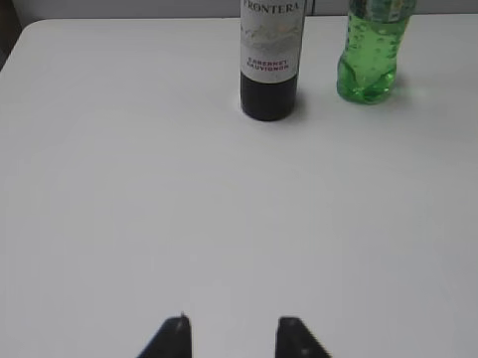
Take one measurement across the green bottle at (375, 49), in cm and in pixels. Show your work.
Actual size: about 5.8 cm
Edge pixels: (344, 44), (397, 53)
Apparent size = sqrt((397 - 344)^2 + (53 - 44)^2) = 54 px
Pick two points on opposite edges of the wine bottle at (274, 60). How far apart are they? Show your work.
Actual size: about 6.3 cm
Edge pixels: (239, 60), (299, 61)
Apparent size = sqrt((299 - 239)^2 + (61 - 60)^2) = 60 px
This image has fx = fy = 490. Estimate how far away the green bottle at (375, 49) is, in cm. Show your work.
Depth = focal length * actual size / apparent size = 490 * 5.8 / 54 = 52.6 cm
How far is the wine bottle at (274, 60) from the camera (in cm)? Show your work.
Depth = focal length * actual size / apparent size = 490 * 6.3 / 60 = 51.5 cm
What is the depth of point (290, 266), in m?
0.429
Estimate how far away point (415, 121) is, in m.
0.547
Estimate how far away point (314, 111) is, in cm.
56.9
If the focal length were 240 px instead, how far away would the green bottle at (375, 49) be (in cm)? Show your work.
Depth = focal length * actual size / apparent size = 240 * 5.8 / 54 = 25.8 cm
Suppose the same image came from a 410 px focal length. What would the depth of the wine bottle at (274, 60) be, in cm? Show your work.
Depth = focal length * actual size / apparent size = 410 * 6.3 / 60 = 43.0 cm
